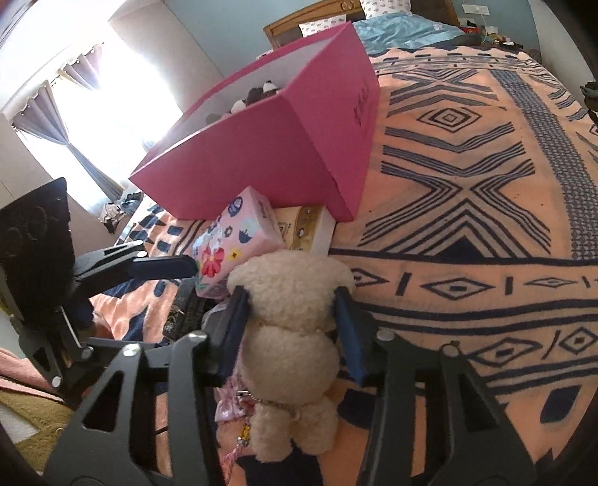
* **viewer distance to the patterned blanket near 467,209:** 0.117 m
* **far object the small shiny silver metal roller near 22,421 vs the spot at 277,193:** can't see any small shiny silver metal roller
